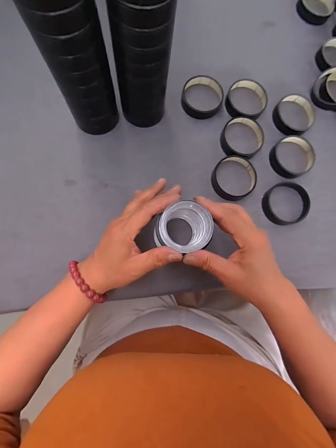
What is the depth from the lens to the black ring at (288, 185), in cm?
36.1
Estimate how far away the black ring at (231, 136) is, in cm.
37.4
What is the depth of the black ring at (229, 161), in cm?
35.9
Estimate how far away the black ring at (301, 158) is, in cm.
37.6
